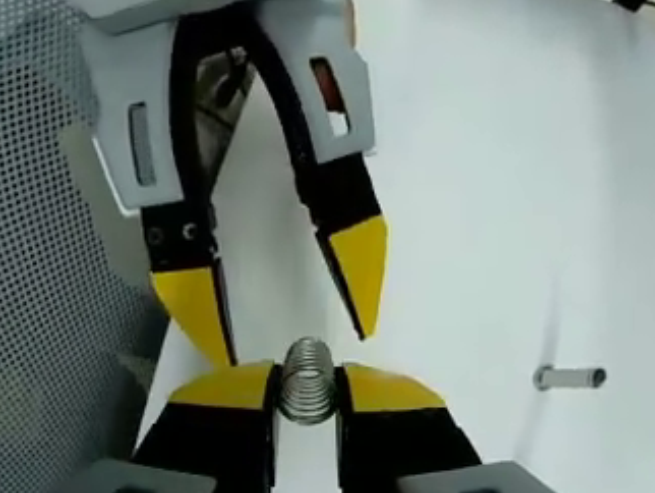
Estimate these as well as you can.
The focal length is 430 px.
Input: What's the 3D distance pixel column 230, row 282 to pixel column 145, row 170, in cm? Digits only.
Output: 13.1
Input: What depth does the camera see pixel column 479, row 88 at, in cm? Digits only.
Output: 29.6
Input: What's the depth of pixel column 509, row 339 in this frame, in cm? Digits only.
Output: 25.2
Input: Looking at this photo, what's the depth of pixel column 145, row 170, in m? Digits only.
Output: 0.127
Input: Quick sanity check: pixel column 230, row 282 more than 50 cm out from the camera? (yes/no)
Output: No.
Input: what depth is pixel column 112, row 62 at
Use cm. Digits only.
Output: 11.2
